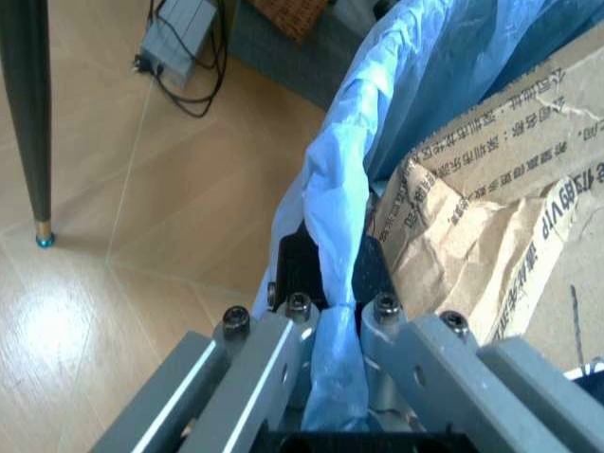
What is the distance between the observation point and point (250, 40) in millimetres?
1003

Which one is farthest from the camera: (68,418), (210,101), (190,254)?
(210,101)

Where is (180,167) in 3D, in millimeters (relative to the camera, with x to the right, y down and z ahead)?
(-339, -124, 853)

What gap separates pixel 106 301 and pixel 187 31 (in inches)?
24.37

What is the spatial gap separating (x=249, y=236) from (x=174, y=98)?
0.375 m

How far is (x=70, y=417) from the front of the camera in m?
0.617

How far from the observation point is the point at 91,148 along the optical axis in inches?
29.83

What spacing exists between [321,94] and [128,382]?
898mm

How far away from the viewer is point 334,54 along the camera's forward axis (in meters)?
1.116

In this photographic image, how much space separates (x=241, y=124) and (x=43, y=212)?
1.796ft

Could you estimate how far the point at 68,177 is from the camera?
28.29 inches

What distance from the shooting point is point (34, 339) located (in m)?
0.620

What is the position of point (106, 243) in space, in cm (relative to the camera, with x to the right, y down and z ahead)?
(-46.5, 3.0, 72.2)

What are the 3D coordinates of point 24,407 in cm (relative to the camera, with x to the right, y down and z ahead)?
(-54.2, 26.6, 59.0)

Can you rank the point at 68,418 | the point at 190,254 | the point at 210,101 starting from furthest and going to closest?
the point at 210,101 > the point at 190,254 > the point at 68,418

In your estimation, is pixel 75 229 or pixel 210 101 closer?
pixel 75 229

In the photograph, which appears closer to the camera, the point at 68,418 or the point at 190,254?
the point at 68,418

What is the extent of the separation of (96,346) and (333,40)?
101.4cm

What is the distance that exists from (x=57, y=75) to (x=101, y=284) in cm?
42.2

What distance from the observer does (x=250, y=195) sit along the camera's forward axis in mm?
936

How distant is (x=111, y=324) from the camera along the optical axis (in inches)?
27.05

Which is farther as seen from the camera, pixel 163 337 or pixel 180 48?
pixel 180 48

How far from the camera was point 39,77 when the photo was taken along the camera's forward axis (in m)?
0.397
